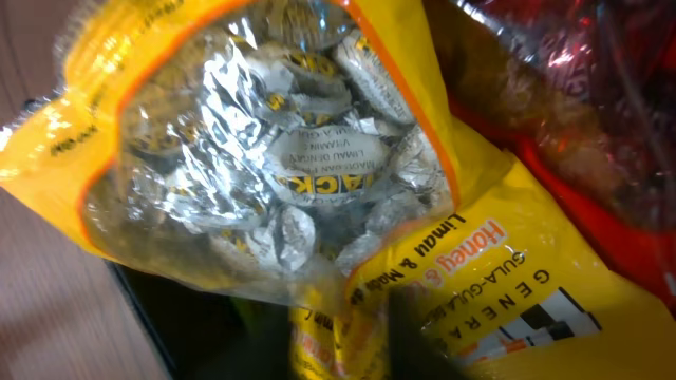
Q1. Which has the lower depth value, point [125, 299] or point [245, 350]?
A1. point [245, 350]

Q2. Determine whether point [250, 346] or point [37, 250] is closer to the camera.
A2. point [250, 346]

Q3. At what distance from the camera does point [25, 229] appear? (Unit: millimeters) Just the number.
A3. 204

Q4. Tell me how far into the scene point [24, 245] sits, measured from the camera. (Unit: millimeters) Just the number.
A4. 206

